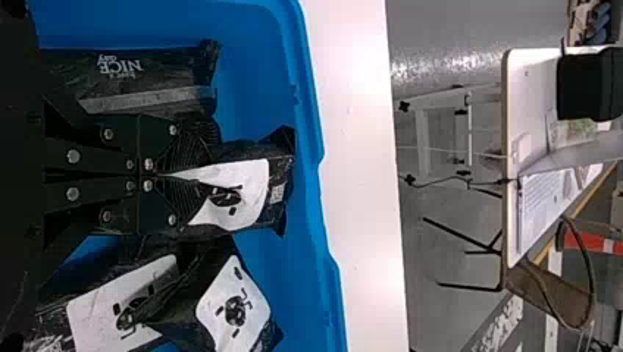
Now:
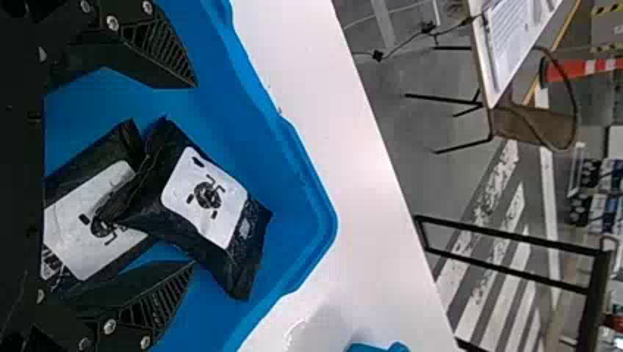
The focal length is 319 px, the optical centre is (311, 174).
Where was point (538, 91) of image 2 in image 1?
[553, 253]
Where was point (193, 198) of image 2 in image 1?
[222, 311]
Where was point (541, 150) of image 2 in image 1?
[547, 316]
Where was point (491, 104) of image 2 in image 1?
[511, 263]
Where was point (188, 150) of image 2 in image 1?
[233, 258]
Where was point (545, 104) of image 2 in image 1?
[559, 269]
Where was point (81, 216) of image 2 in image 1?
[115, 305]
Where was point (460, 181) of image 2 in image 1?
[458, 322]
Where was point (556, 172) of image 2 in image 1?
[560, 343]
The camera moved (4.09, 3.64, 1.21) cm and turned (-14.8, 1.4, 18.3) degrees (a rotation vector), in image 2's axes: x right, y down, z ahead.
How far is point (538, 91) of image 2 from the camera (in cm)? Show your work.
Match in image 1: (553, 253)
Lens distortion: small
Corrected for the turn = (553, 253) rotated by (14.8, -1.4, -18.3) degrees = (541, 93)
Shift in x = 541 - 538 = 3 px, too small to triangulate
Depth ≈ 392.8 cm
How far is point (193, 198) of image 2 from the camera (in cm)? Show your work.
Match in image 1: (222, 311)
Lens distortion: small
Corrected for the turn = (222, 311) rotated by (14.8, -1.4, -18.3) degrees = (253, 243)
Shift in x = 253 - 193 = 60 px
Pixels from centre = 253 - 311 = -58 px
Depth = (focal length * move right - pixels from centre * move ahead) / shift = (319 * 4.09 - (-58) * 1.21) / 60 = (1304.71 - (-70.18)) / 60 = 1374.89 / 60 = 22.9 cm
